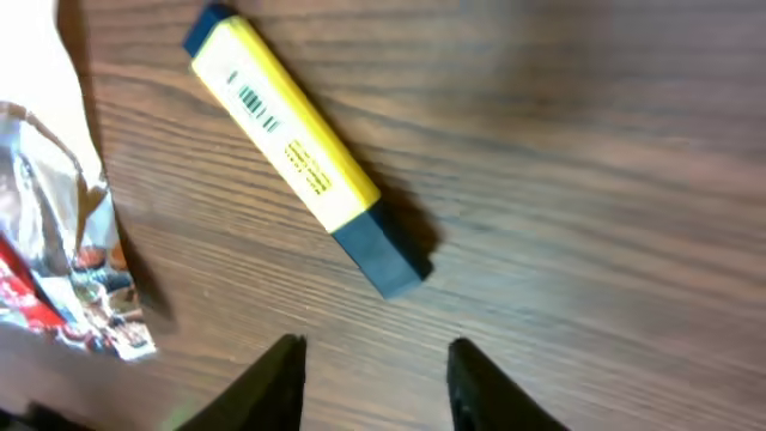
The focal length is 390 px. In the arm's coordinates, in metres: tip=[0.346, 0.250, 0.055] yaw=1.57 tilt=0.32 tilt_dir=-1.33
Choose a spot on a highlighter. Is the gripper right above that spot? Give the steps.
Highlighter: at (287, 143)
Spot straight below the gripper: (430, 232)
Gap right in the image ~ -0.049 m
Gap up in the image ~ 0.033 m
Image right, in the arm's axes = (cos(yaw), sin(yaw)) = (cos(1.57), sin(1.57)) = (0.001, 1.000)
Image up, in the arm's axes = (-sin(yaw), cos(yaw)) = (-1.000, 0.001)
Move = gap right * image right + gap up * image up = -0.049 * (0.001, 1.000) + 0.033 * (-1.000, 0.001) = (-0.033, -0.049) m
New position = tip + move = (0.346, 0.250) + (-0.033, -0.049) = (0.313, 0.201) m
Length of the move = sqrt((-0.033)**2 + (-0.049)**2) = 0.059 m
Lined up (within 0.02 m)? 0.059 >= 0.02, so no
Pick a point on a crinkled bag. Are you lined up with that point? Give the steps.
Crinkled bag: at (60, 240)
Spot straight below the gripper: (430, 232)
Gap right in the image ~ -0.179 m
Gap up in the image ~ -0.028 m
Image right, in the arm's axes = (cos(yaw), sin(yaw)) = (cos(1.57), sin(1.57)) = (0.001, 1.000)
Image up, in the arm's axes = (-sin(yaw), cos(yaw)) = (-1.000, 0.001)
Move = gap right * image right + gap up * image up = -0.179 * (0.001, 1.000) + (-0.028) * (-1.000, 0.001) = (0.028, -0.179) m
New position = tip + move = (0.346, 0.250) + (0.028, -0.179) = (0.374, 0.071) m
Length of the move = sqrt(0.028**2 + (-0.179)**2) = 0.181 m
Lined up (within 0.02 m)? 0.181 >= 0.02, so no
